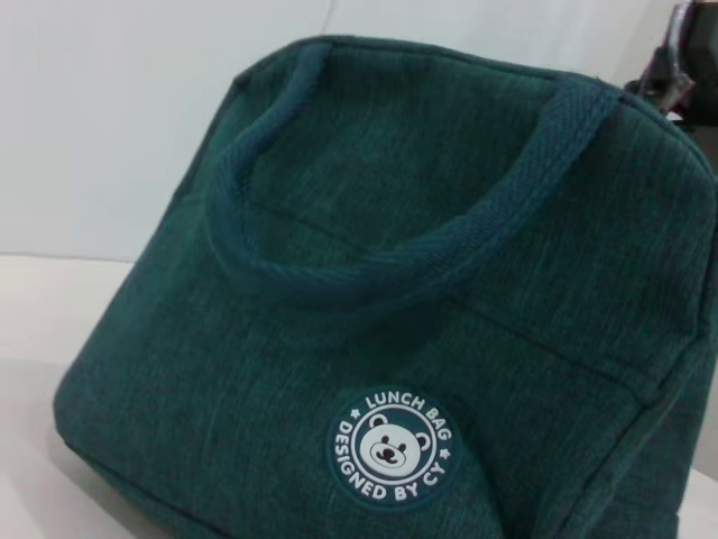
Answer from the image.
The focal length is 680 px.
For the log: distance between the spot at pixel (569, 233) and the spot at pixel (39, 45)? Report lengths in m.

Approximately 0.344 m.

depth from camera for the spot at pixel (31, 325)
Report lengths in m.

0.360 m or so.

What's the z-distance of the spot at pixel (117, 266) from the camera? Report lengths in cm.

That's 52.1 cm.

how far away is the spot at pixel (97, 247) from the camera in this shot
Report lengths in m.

I'd say 0.514 m.

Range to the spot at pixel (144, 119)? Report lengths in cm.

I'd estimate 49.4 cm.

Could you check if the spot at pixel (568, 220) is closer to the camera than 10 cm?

Nope.

